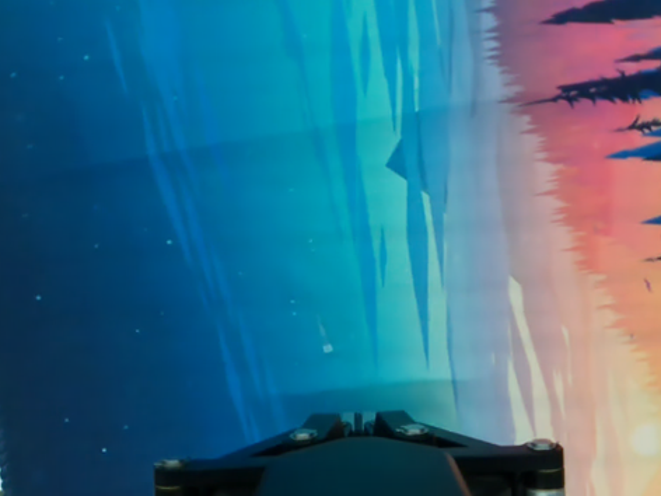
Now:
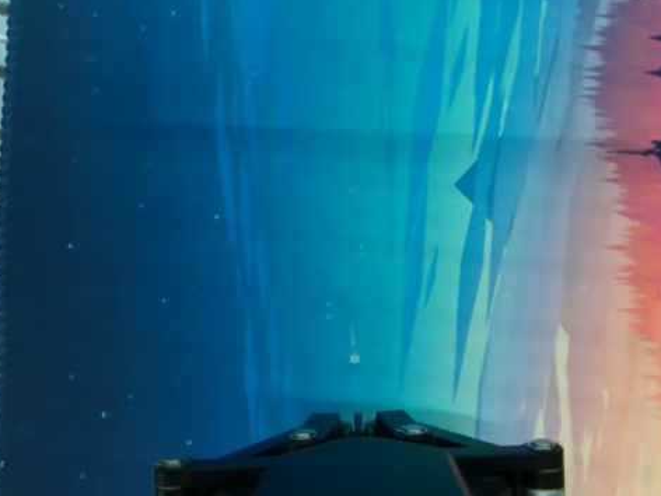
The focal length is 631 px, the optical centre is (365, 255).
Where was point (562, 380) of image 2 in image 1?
[522, 326]
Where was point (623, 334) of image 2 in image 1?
[570, 272]
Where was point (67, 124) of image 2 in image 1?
[9, 183]
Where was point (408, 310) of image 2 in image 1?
[366, 291]
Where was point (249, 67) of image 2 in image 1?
[169, 95]
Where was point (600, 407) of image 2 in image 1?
[562, 344]
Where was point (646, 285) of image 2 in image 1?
[581, 222]
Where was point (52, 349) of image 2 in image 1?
[41, 398]
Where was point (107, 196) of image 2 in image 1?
[61, 244]
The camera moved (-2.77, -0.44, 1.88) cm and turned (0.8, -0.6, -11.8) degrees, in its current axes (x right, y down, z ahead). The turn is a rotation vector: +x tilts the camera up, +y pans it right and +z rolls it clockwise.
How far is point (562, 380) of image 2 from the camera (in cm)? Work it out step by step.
Match in image 1: (522, 326)
Lens distortion: small
With the camera's turn undone = (522, 326) rotated by (-0.8, 0.6, 11.8) degrees = (510, 367)
Shift in x = 510 - 562 = -52 px
Pixels from centre = 510 - 365 = 145 px
Depth = (focal length * move right - pixels from centre * move ahead) / shift = (631 * (-2.77) - 145 * 1.88) / (-52) = (-1747.87 - 272.6) / (-52) = -2020.47 / (-52) = 38.9 cm
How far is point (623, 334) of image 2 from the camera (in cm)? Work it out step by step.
Match in image 1: (570, 272)
Lens distortion: small
With the camera's turn undone = (570, 272) rotated by (-0.8, 0.6, 11.8) degrees = (569, 323)
Shift in x = 569 - 623 = -54 px
Pixels from centre = 569 - 365 = 204 px
Depth = (focal length * move right - pixels from centre * move ahead) / shift = (631 * (-2.77) - 204 * 1.88) / (-54) = (-1747.87 - 383.52) / (-54) = -2131.39 / (-54) = 39.5 cm
